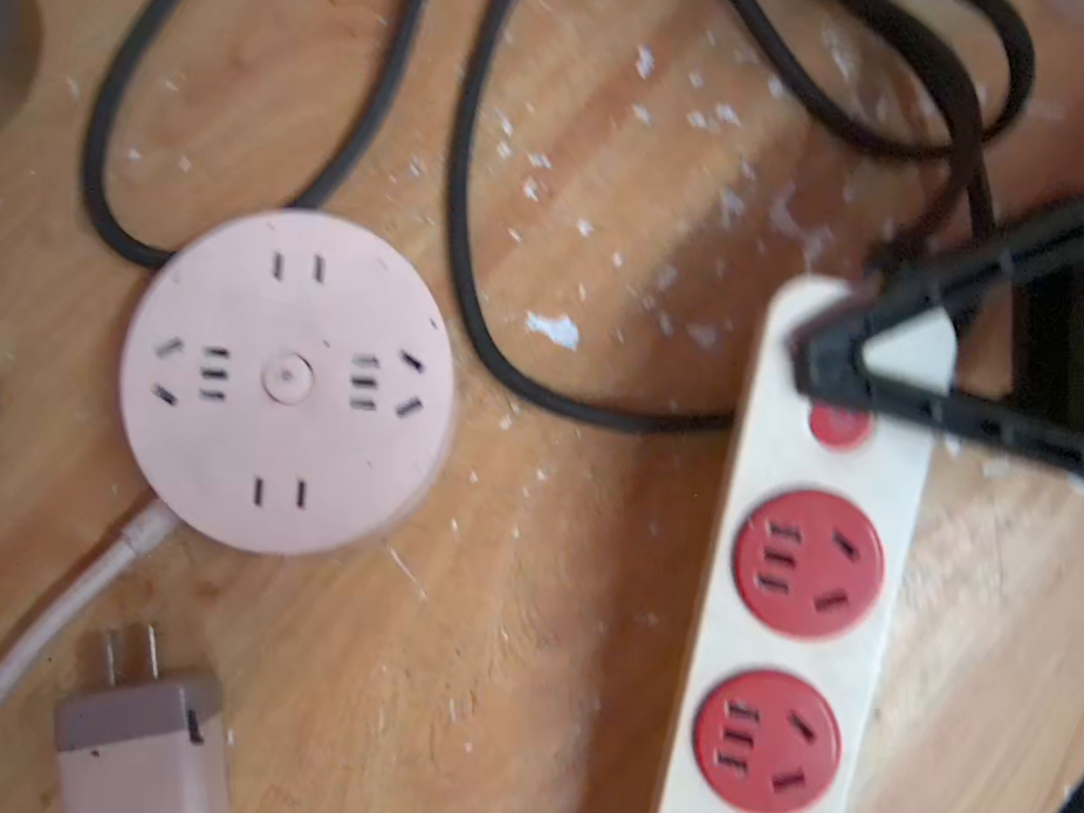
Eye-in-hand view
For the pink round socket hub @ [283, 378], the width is 99 mm.
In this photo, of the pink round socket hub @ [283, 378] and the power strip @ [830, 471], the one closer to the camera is the power strip.
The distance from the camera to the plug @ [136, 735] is 226 mm.
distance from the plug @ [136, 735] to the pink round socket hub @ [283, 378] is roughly 105 mm
